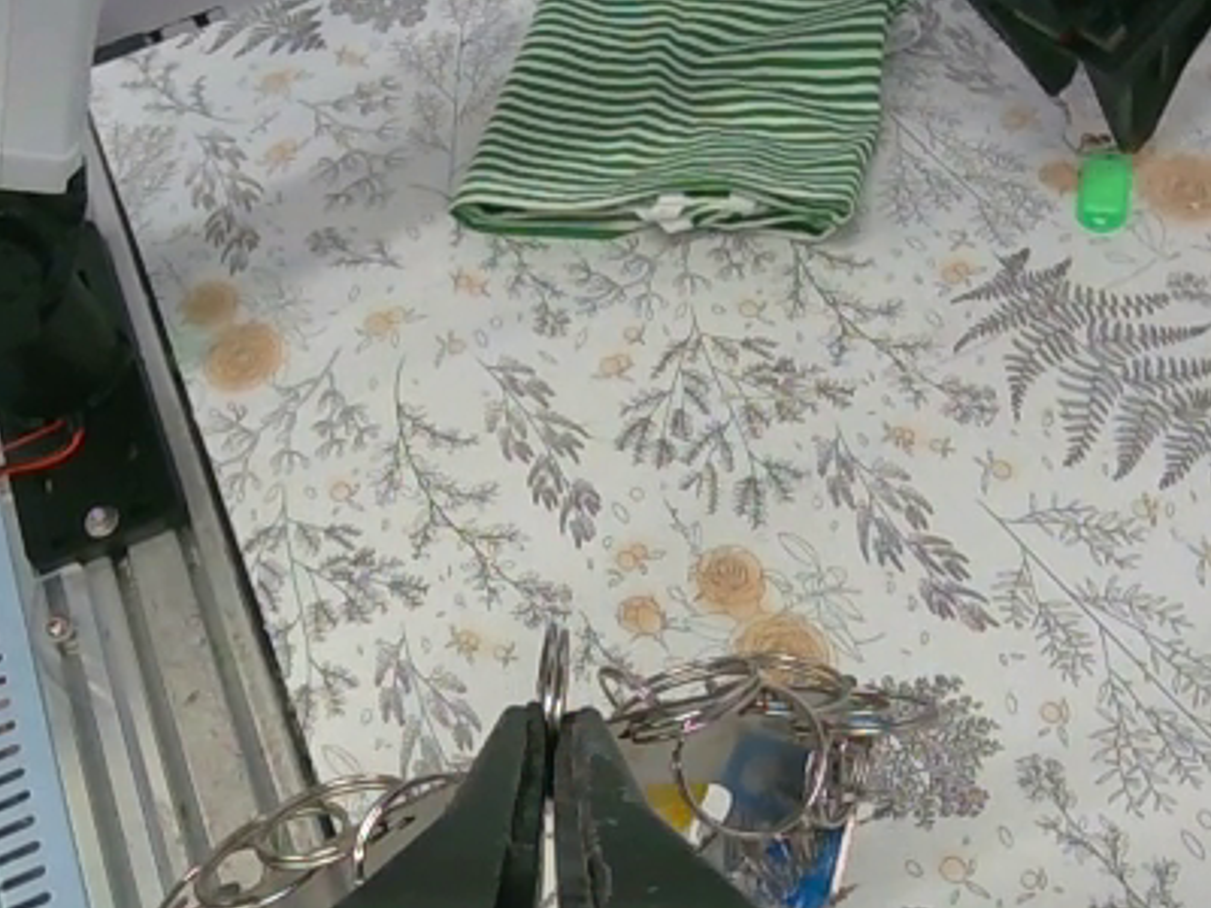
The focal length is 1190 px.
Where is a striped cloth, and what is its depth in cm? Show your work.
Pixel: (694, 80)
Opposite edges: (525, 45), (882, 65)
Apparent size = √((882 − 525)² + (65 − 45)²) = 358 px
True size ≈ 18.4 cm
Distance from the camera = focal length × true size ÷ apparent size = 1190 × 18.4 ÷ 358 = 61.2 cm
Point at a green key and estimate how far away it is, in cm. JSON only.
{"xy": [1106, 171], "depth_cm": 55.0}
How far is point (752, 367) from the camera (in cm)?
52.4
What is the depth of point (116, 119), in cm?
65.0
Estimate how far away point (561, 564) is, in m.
0.488
